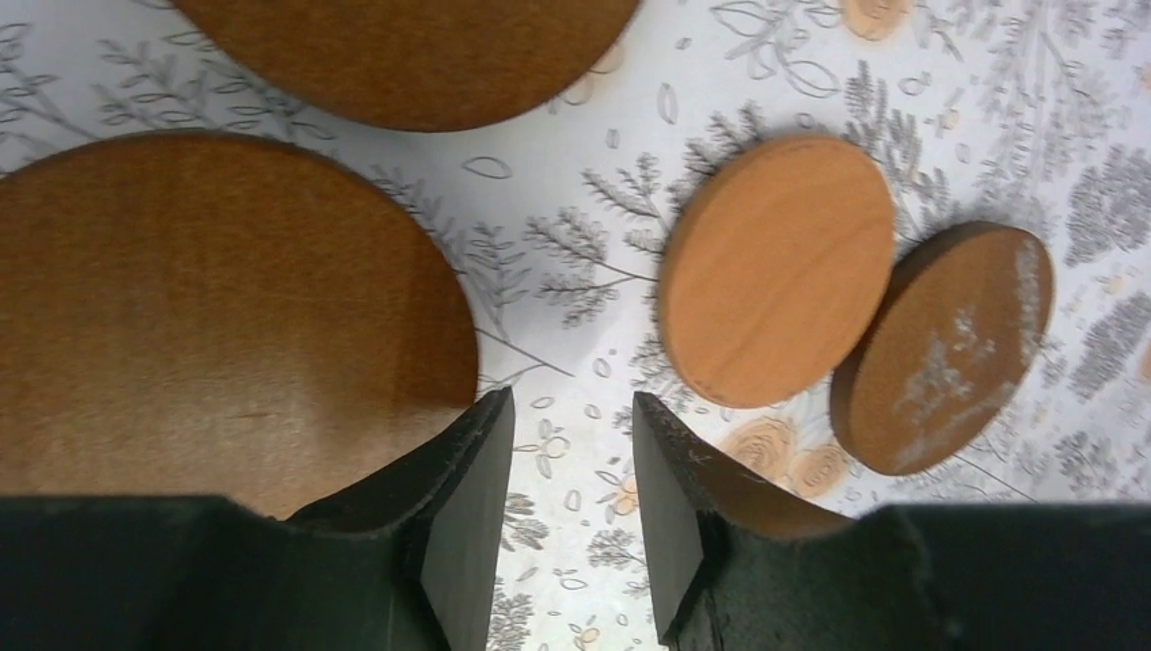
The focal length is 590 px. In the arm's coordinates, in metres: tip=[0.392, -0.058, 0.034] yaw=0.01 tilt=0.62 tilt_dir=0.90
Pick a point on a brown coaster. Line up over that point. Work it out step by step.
Brown coaster: at (925, 383)
Going straight down, the gripper lands at: (537, 367)
Gap right in the picture ≈ 0.156 m
Gap up in the picture ≈ -0.032 m
Picture right, in the arm's axes = (cos(yaw), sin(yaw)) = (cos(0.01), sin(0.01)) = (1.000, 0.010)
Picture up, in the arm's axes = (-sin(yaw), cos(yaw)) = (-0.010, 1.000)
Move = gap right × picture right + gap up × picture up = 0.156 × (1.000, 0.010) + (-0.032) × (-0.010, 1.000) = (0.156, -0.030) m
Goal = tip + move = (0.392, -0.058) + (0.156, -0.030) = (0.548, -0.088) m
Distance to move = √(0.156² + (-0.030)²) = 0.159 m
Lined up to begin with (within 0.02 m)? 0.159 ≥ 0.02, so no
